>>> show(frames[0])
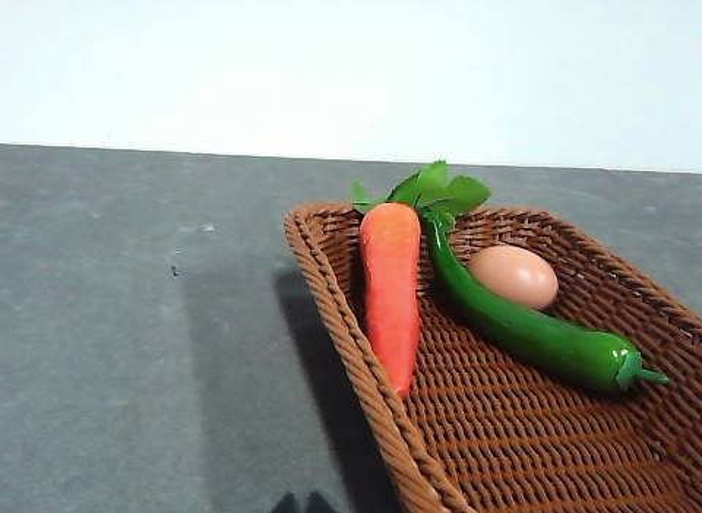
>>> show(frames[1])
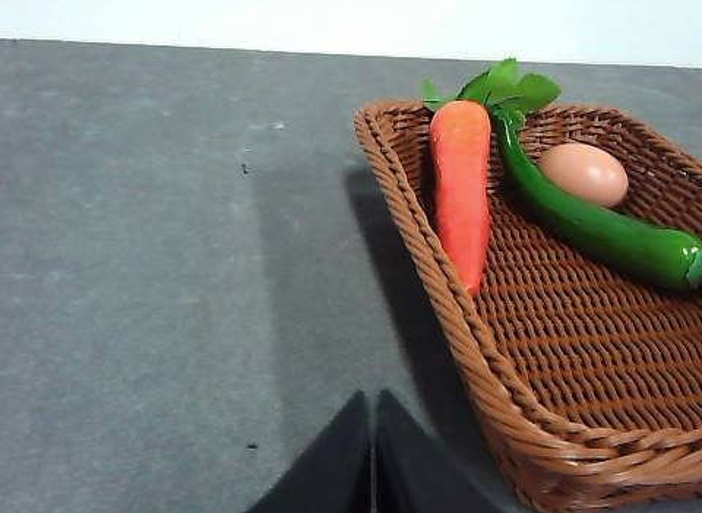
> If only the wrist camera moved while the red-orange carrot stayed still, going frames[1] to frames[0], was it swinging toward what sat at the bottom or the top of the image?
the top
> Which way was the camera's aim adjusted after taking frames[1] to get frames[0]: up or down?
up
